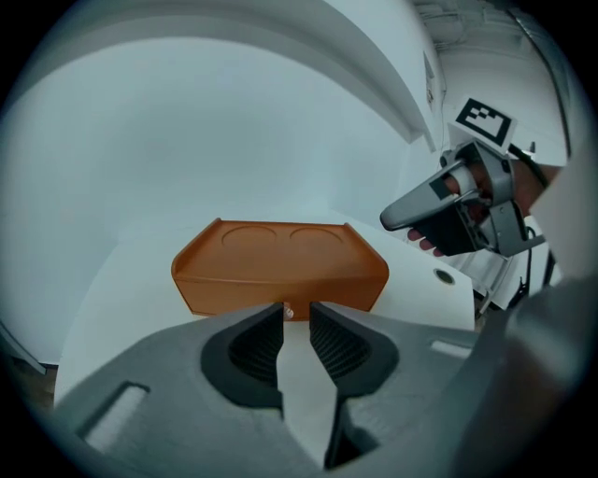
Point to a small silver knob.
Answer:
[289,313]

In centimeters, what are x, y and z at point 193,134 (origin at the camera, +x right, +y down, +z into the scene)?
(-26.2, -25.6, 25.1)

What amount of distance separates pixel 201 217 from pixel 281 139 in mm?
337

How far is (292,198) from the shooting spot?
51.4 cm

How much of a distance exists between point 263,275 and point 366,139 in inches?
30.81

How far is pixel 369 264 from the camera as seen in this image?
0.160 m

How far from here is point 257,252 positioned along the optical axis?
0.547 feet

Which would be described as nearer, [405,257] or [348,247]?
[348,247]

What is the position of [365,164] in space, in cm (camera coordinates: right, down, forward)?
(34.6, -38.8, 65.5)

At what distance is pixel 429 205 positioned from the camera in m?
0.095

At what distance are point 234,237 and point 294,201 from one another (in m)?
0.365

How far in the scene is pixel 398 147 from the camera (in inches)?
30.92

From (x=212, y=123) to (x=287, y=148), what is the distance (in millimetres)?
231

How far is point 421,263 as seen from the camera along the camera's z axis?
1.060 ft

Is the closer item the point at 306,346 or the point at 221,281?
the point at 221,281

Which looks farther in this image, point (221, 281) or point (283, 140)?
point (283, 140)

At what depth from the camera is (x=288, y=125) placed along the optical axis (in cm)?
37.0

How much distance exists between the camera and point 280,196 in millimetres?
482
